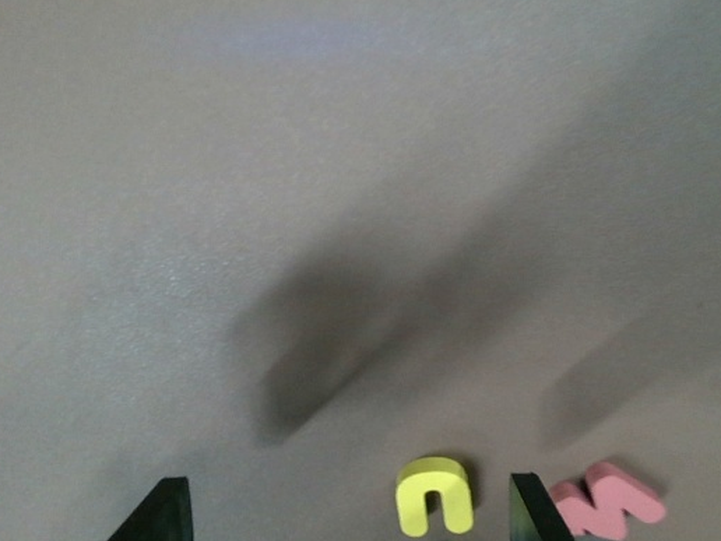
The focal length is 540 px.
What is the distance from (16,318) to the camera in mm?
173

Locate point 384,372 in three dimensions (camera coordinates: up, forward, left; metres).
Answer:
(-0.032, 0.167, -0.008)

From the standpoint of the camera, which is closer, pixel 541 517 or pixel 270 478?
pixel 541 517

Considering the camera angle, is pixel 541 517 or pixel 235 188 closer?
pixel 541 517

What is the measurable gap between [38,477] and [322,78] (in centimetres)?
16.4

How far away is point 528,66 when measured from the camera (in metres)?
0.142

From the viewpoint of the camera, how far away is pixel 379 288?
0.160 metres

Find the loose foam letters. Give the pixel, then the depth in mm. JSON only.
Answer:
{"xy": [436, 474], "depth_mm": 168}

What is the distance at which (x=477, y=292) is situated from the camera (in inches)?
6.23

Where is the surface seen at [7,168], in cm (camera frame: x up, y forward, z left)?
(2.9, 16.1, 10.2)

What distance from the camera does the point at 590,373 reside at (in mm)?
161

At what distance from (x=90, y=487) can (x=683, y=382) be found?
19.8 centimetres

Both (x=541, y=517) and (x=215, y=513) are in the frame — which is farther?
(x=215, y=513)

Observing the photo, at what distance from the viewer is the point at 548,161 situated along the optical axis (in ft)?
0.483

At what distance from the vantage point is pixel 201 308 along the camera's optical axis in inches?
6.57

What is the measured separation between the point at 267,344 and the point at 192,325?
0.024m

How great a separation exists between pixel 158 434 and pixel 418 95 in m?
0.134

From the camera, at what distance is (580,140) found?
0.145 meters
